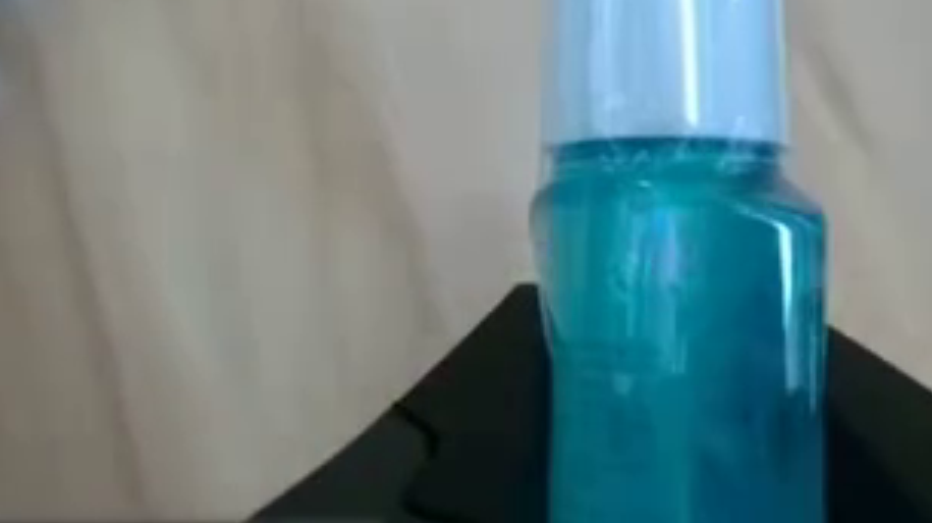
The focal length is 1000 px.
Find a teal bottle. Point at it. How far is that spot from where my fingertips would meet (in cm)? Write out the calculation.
Where the fingertips would meet: pixel (649, 325), depth: about 10.9 cm
Teal bottle: pixel (676, 261), depth: about 8.5 cm
Forward = object depth - fingertip depth = 8.5 - 10.9 = -2.4 cm
Right of the fingertips: about 0.0 cm
Down from the fingertips: about -1.0 cm
Straight-line distance = sqrt(forward^2 + right^2 + down^2) = sqrt((-2.4)^2 + 0.0^2 + (-1.0)^2) = 2.6 cm
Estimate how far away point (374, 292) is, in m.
0.169
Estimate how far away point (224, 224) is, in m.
0.169
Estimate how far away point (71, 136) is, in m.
0.168
